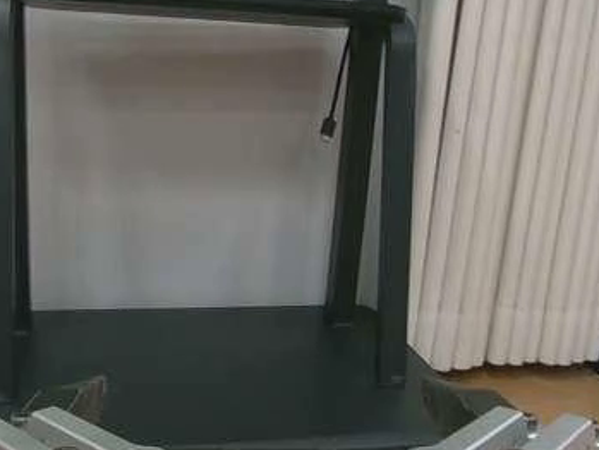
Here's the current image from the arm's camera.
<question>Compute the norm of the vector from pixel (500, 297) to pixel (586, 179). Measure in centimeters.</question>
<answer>23.2 cm.</answer>
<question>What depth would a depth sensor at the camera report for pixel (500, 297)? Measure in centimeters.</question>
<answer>114.7 cm.</answer>
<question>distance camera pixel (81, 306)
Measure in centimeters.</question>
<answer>112.9 cm.</answer>
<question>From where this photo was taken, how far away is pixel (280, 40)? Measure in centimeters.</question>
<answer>109.4 cm.</answer>
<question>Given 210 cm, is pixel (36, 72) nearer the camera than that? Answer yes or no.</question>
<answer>Yes.</answer>
